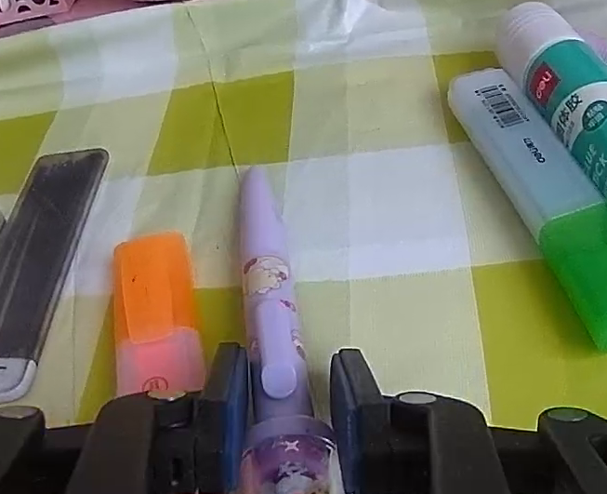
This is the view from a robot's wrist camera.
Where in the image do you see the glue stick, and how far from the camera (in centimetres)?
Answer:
602,134, 19.1 centimetres
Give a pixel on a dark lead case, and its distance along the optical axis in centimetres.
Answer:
36,262, 23.2 centimetres
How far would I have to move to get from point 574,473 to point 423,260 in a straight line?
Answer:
13.4 centimetres
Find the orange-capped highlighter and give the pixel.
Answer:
154,300
